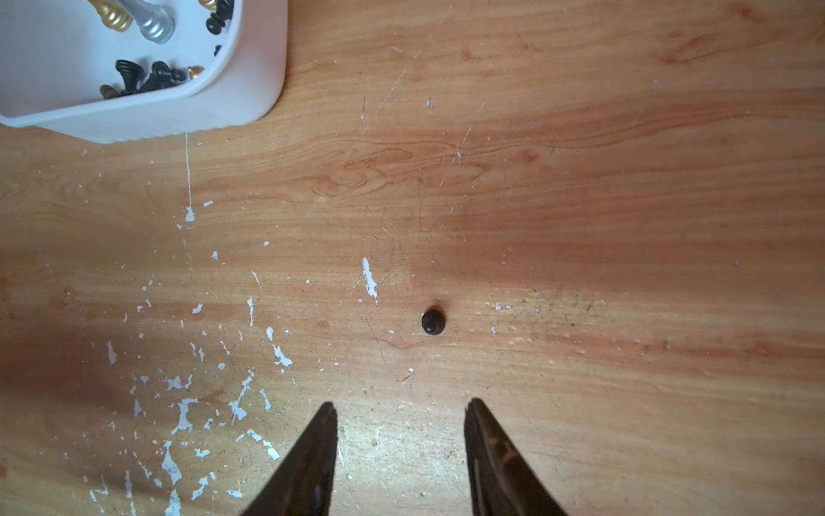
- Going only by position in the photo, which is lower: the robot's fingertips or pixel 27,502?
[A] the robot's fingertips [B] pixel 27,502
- [B] pixel 27,502
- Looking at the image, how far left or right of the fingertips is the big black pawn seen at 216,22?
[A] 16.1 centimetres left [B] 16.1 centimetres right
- [A] 16.1 centimetres left
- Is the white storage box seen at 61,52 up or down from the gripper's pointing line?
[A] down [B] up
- [B] up
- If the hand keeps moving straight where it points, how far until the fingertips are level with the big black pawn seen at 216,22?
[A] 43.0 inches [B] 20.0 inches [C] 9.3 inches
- [C] 9.3 inches
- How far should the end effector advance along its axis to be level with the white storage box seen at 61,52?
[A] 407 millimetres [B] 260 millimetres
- [B] 260 millimetres
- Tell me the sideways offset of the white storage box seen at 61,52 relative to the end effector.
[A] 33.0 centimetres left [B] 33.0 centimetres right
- [A] 33.0 centimetres left
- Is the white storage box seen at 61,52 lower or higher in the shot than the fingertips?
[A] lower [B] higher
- [B] higher
